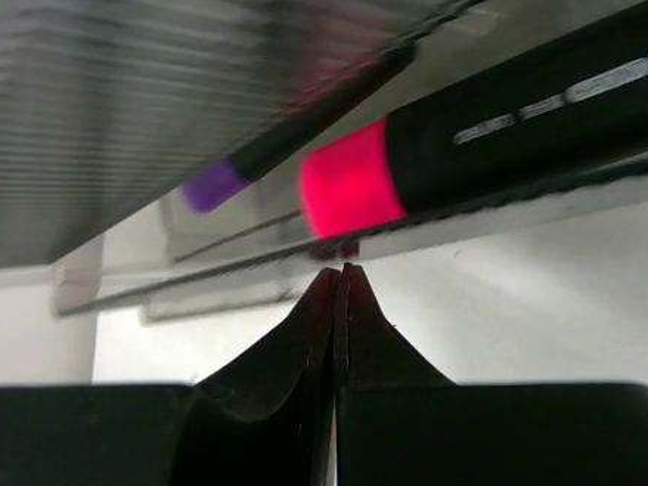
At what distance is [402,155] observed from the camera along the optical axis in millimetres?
134

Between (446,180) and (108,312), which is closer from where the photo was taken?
(446,180)

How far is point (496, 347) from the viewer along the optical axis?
0.201 meters

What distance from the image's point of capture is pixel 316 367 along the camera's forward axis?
85 millimetres

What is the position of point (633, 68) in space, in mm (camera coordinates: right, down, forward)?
(59, -33, 105)

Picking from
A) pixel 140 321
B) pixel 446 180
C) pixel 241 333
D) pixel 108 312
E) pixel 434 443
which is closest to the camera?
pixel 434 443

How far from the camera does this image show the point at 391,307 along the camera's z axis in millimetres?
238

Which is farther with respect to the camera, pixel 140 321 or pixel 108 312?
pixel 108 312

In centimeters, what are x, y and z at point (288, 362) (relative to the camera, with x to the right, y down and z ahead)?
(-0.5, 1.7, 8.7)

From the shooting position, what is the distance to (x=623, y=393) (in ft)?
0.109

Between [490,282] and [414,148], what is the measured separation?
3.39 inches

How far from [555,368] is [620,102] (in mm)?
104

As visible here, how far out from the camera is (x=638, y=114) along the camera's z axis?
0.345 feet

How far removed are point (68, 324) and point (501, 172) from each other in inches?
19.29

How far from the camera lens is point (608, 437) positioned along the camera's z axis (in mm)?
31

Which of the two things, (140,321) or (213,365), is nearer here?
(213,365)

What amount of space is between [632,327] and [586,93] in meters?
0.085

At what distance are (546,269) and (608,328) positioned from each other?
2.6 centimetres

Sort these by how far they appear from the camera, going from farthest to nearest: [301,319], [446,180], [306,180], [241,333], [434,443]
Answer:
1. [241,333]
2. [306,180]
3. [446,180]
4. [301,319]
5. [434,443]

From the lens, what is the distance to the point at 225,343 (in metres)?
0.343

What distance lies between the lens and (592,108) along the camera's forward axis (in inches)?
4.31

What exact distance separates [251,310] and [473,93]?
219 mm

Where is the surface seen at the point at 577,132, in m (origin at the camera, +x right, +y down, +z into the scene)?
(0.050, -0.022, 0.111)
